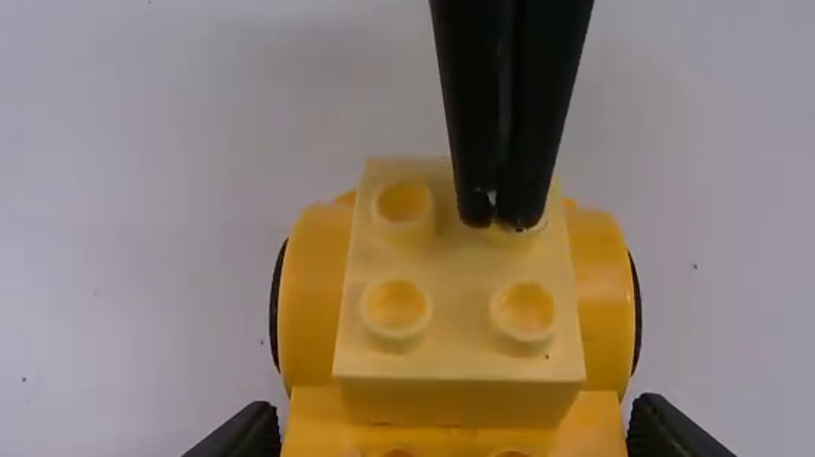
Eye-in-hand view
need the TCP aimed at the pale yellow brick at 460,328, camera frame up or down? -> up
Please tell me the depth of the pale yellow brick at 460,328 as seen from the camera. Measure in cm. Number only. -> 7.2
